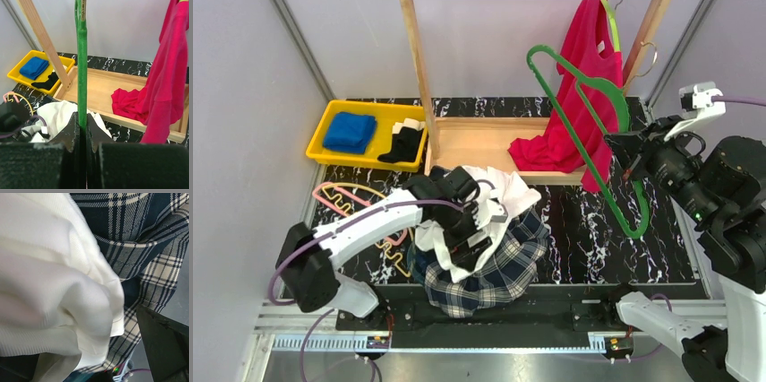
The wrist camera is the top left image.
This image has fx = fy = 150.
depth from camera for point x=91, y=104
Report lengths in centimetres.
73.0 centimetres
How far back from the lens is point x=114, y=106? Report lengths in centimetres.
68.1 centimetres
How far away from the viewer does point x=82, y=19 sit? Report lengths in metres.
0.098 metres
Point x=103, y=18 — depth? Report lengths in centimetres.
71.0 centimetres
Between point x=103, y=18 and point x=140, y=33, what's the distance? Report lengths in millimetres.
181 millimetres
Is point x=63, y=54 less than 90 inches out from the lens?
yes
